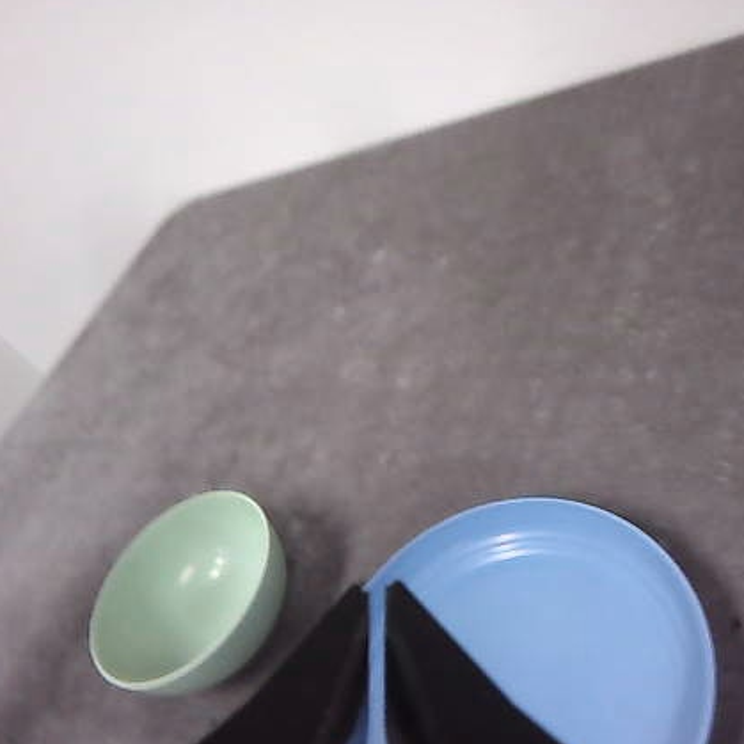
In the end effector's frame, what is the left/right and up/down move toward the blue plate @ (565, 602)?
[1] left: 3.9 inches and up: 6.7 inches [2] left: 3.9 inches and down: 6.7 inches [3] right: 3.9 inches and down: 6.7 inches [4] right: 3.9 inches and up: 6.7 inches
[3]
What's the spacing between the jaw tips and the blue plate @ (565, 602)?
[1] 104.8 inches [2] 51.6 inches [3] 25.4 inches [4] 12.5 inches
[4]
